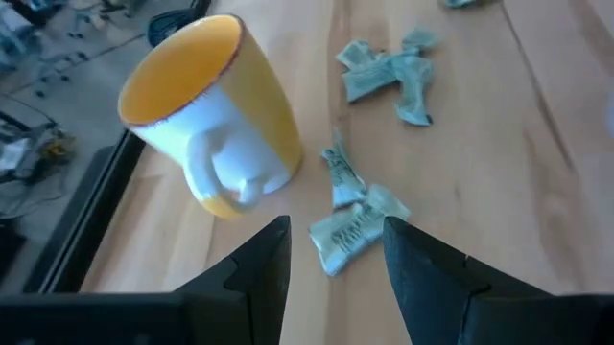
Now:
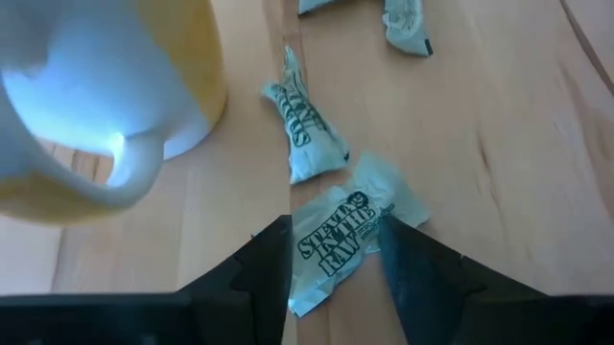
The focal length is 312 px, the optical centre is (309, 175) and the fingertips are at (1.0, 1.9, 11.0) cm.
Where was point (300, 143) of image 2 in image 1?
[337, 184]
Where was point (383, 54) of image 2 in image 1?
[400, 125]
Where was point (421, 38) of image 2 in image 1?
[423, 114]
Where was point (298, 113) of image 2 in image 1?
[337, 167]
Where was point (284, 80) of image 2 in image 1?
[333, 146]
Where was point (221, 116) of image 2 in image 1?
[297, 168]
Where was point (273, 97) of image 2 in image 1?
[326, 157]
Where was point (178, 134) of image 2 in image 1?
[271, 180]
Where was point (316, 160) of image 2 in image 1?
[346, 194]
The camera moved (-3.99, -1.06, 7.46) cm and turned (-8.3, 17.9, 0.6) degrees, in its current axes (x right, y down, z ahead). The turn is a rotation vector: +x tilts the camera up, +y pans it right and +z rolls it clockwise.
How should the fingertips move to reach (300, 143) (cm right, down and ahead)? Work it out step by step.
Same point in image 1: (337, 184)
Lens distortion: small
With the camera's turn undone = (337, 184) rotated by (8.3, -17.9, -0.6) degrees = (238, 138)
Shift in x = 238 − 300 = -62 px
Pixels from centre = 238 − 309 = -71 px
Depth = (focal length × move right − pixels from centre × move ahead) / shift = (312 × (-3.99) − (-71) × 7.46) / (-62) = (-1244.88 − (-529.66)) / (-62) = -715.22 / (-62) = 11.5 cm
Right of the camera = (x − centre x) × depth / focal length = (300 − 309) × 11.5 / 312 = -0.3 cm
Down from the camera = (y − centre y) × depth / focal length = (143 − 175) × 11.5 / 312 = -1.2 cm
Offset = (right, down, depth) − fingertips = (-0.3, -1.2, 11.5) − (1.0, 1.9, 11.0) = (-1.3, -3.1, 0.5) cm
If I closed now, would that point be between the fingertips? no
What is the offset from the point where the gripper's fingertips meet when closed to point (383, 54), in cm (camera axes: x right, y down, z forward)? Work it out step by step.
Same point in image 1: (400, 125)
Lens distortion: small
With the camera's turn undone = (400, 125) rotated by (8.3, -17.9, -0.6) degrees = (300, 79)
Shift in x = 300 − 383 = -83 px
Pixels from centre = 300 − 309 = -9 px
Depth = (focal length × move right − pixels from centre × move ahead) / shift = (312 × (-3.99) − (-9) × 7.46) / (-83) = (-1244.88 − (-67.14)) / (-83) = -1177.74 / (-83) = 14.2 cm
Right of the camera = (x − centre x) × depth / focal length = (383 − 309) × 14.2 / 312 = 3.4 cm
Down from the camera = (y − centre y) × depth / focal length = (54 − 175) × 14.2 / 312 = -5.5 cm
Offset = (right, down, depth) − fingertips = (3.4, -5.5, 14.2) − (1.0, 1.9, 11.0) = (2.4, -7.4, 3.2) cm
If I closed now, would that point be between the fingertips? no
